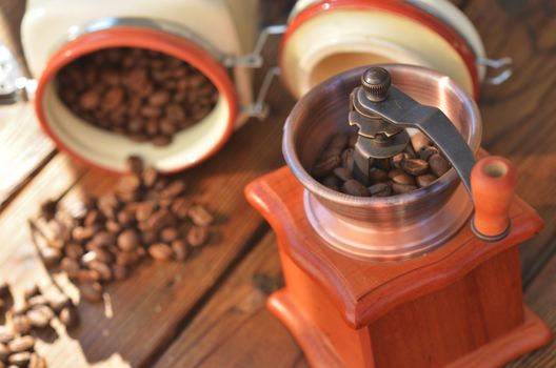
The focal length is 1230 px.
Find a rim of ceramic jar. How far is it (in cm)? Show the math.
Location: (144, 43)
Edge pixels: (41, 75), (235, 92)
Size in the image = √((235 - 41)² + (92 - 75)²) = 195 px
Physical size ≈ 10.2 cm
Distance = focal length × physical size / size in the image = 1230 × 10.2 / 195 = 64.3 cm
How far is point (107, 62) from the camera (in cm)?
71.2
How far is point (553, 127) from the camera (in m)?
0.69
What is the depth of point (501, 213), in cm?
50.2
